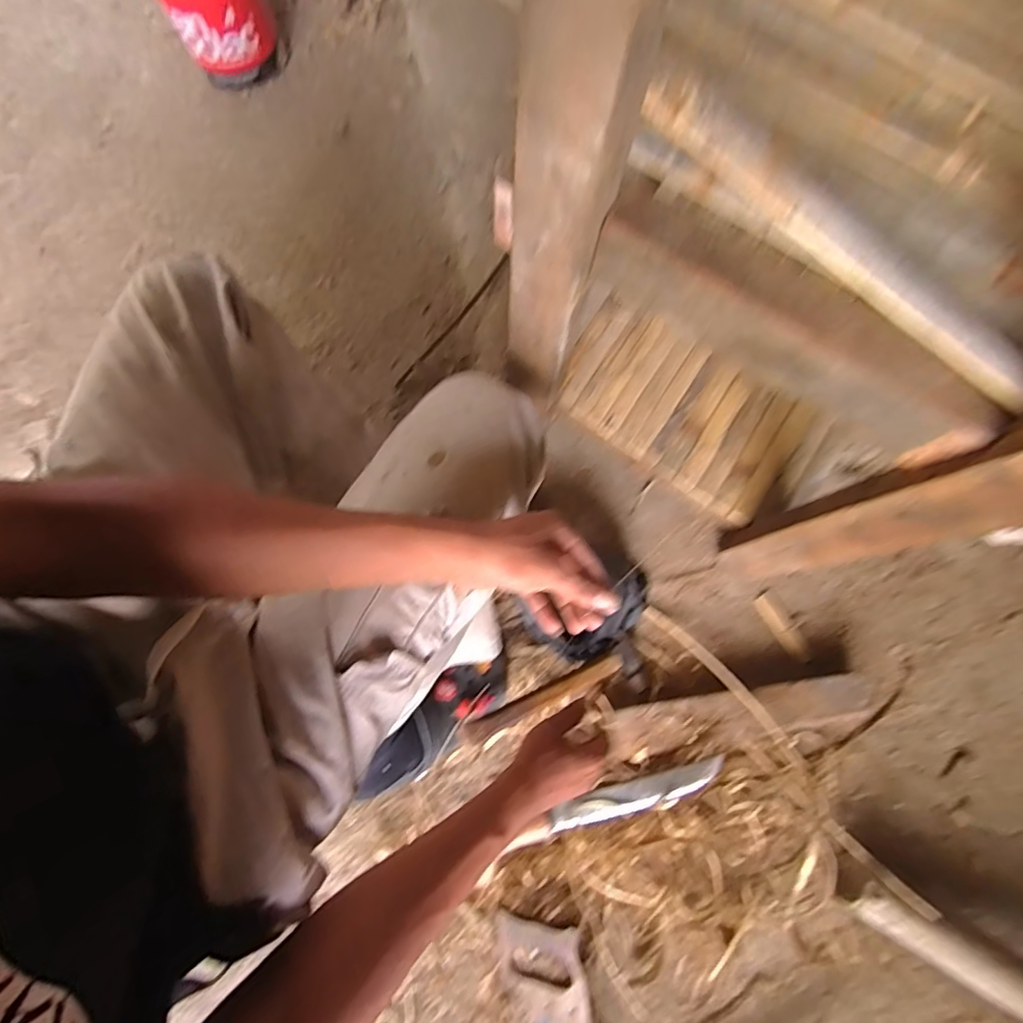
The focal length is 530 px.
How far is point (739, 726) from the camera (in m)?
0.652
